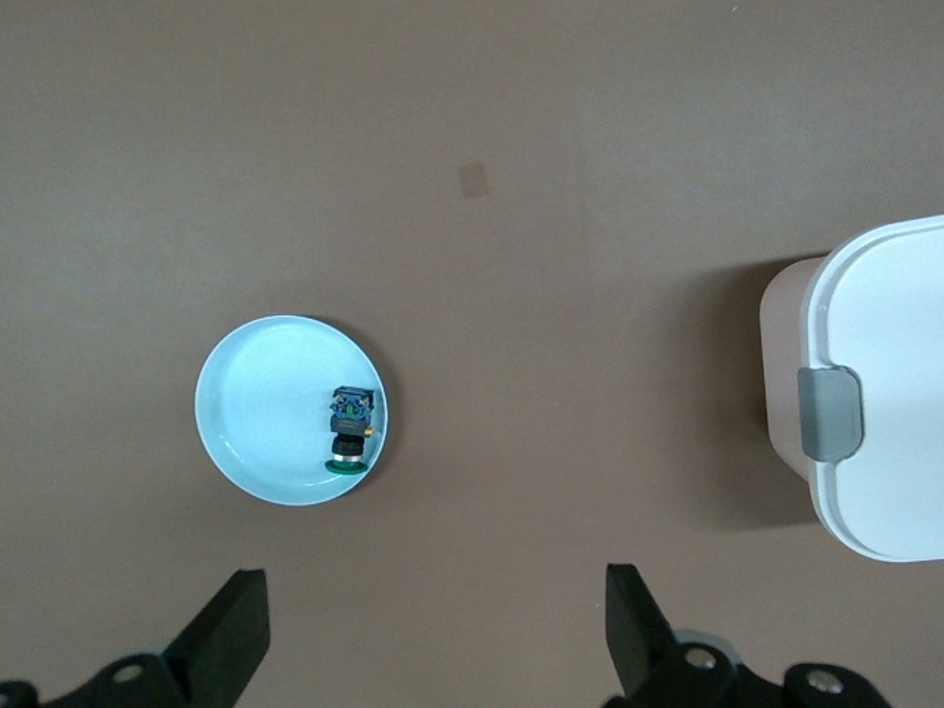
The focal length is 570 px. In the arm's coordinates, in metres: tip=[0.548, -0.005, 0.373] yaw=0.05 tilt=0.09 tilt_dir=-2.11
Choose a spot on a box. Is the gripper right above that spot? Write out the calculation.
Box: pixel (887, 384)
Where the gripper would land: (486, 359)
Error right in the image ~ 0.273 m
Error up in the image ~ 0.004 m
Image right, in the arm's axes = (cos(yaw), sin(yaw)) = (cos(0.05), sin(0.05)) = (0.999, 0.050)
Image up, in the arm's axes = (-sin(yaw), cos(yaw)) = (-0.050, 0.999)
Move = error right * image right + error up * image up = 0.273 * (0.999, 0.050) + 0.004 * (-0.050, 0.999) = (0.273, 0.018) m
Goal = tip + move = (0.548, -0.005) + (0.273, 0.018) = (0.821, 0.013) m
Length of the move = sqrt(0.273**2 + 0.018**2) = 0.274 m
Lined up (within 0.02 m)? 0.274 >= 0.02, so no
